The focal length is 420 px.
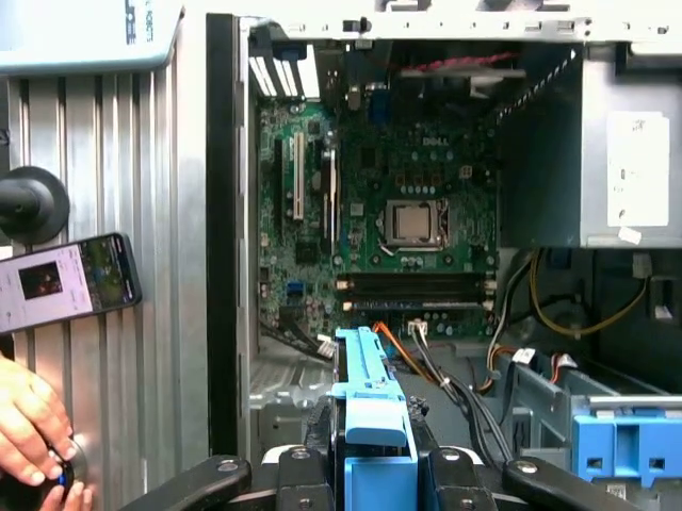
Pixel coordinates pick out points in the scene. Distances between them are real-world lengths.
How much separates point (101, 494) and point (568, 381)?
49.8cm

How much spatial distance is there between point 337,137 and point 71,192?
0.297m

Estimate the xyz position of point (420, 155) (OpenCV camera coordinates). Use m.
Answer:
(0.081, -0.107, 0.432)

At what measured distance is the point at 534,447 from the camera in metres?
0.344

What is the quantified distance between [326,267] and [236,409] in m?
0.187

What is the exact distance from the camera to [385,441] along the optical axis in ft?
0.396

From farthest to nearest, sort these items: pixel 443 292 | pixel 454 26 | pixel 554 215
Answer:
pixel 443 292
pixel 554 215
pixel 454 26

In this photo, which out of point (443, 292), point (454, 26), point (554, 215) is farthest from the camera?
point (443, 292)

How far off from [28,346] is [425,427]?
0.485 metres

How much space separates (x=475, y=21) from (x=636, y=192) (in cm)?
16.2

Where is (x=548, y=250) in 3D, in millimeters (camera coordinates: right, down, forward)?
(219, -10, 444)

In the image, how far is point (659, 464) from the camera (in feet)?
0.950

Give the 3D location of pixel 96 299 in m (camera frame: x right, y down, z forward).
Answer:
(-0.257, 0.041, 0.439)

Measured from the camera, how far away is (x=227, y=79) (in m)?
0.277

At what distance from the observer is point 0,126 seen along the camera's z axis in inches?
17.69

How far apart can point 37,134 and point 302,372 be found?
380mm

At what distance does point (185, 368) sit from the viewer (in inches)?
17.88

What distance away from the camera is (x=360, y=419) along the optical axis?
0.409 ft

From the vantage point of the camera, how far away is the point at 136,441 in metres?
0.457

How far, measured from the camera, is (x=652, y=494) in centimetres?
29.1

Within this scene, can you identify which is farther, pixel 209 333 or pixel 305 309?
pixel 305 309

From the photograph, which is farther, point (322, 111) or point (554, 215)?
point (322, 111)
